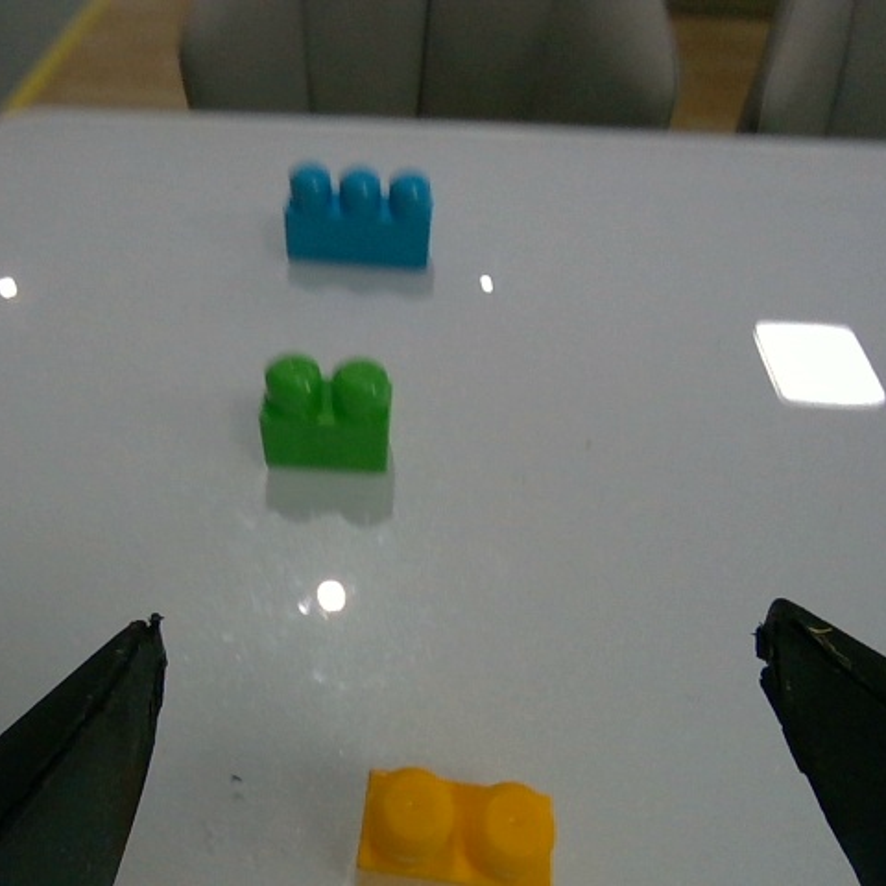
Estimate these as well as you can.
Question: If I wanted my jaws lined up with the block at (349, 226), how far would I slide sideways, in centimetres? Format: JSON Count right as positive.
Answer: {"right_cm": -2.6}

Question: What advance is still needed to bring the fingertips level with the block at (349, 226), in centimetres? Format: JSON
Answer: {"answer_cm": 41.4}

